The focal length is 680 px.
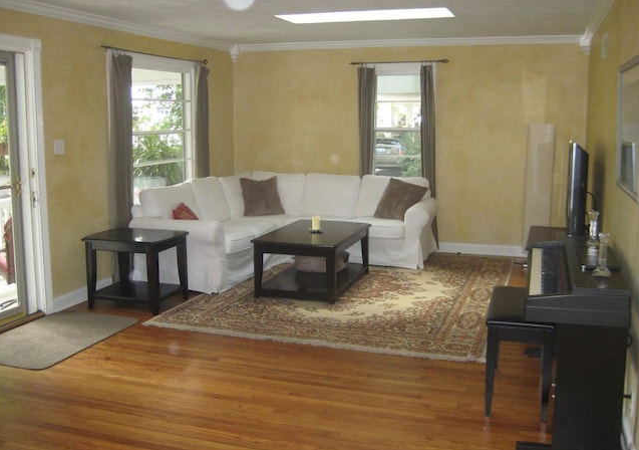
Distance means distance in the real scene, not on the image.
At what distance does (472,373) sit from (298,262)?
252cm

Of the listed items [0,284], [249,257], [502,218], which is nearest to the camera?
[0,284]

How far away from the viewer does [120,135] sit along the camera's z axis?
5928 mm

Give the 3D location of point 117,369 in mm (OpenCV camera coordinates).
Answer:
(-1233, 880, 4179)

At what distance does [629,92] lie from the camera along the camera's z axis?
3521 millimetres

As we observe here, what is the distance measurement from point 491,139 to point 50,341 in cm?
493

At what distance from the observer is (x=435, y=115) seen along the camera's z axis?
24.8ft

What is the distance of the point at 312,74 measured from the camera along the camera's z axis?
7922mm

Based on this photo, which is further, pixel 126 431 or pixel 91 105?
pixel 91 105

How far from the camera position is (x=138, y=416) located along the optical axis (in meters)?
3.52

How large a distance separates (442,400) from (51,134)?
355 centimetres

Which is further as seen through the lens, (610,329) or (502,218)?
(502,218)

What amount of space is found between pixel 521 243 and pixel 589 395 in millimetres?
4713

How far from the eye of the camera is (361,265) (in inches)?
258

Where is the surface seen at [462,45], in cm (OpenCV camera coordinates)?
(154, -193, 735)

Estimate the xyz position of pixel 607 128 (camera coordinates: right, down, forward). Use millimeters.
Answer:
(2003, -673, 4755)

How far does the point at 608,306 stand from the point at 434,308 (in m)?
2.65

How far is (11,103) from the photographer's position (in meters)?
5.03

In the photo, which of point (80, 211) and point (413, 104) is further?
point (413, 104)

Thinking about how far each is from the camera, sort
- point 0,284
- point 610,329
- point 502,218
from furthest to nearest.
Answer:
point 502,218 → point 0,284 → point 610,329

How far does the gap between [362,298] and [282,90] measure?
3.32m

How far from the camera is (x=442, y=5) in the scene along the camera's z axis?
5.25m

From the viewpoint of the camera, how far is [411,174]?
25.6ft
